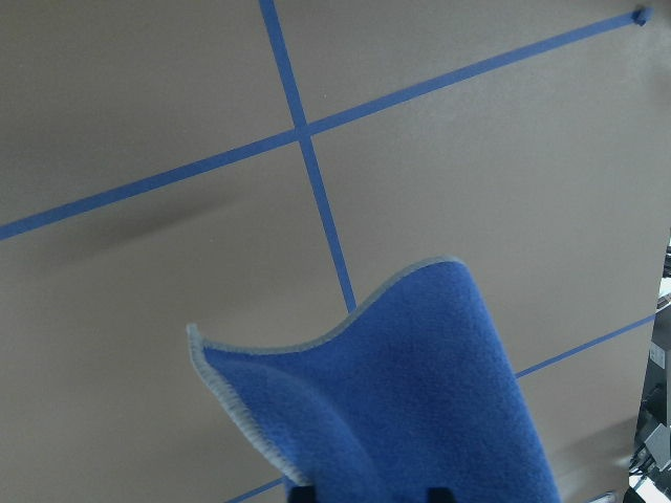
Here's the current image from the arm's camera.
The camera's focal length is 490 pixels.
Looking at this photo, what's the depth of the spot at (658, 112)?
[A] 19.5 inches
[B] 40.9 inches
[A]
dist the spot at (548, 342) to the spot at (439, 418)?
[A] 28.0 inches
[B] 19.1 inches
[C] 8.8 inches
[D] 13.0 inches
[B]
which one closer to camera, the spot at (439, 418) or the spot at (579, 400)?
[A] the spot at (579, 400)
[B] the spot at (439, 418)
[B]
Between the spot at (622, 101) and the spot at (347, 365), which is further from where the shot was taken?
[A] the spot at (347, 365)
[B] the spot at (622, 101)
[B]
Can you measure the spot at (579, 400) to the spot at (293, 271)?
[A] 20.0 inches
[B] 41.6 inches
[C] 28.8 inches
[A]
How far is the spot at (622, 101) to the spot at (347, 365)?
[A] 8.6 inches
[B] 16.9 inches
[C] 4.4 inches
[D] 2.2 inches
[B]
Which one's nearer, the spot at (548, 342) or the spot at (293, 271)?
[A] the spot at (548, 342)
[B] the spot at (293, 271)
[B]
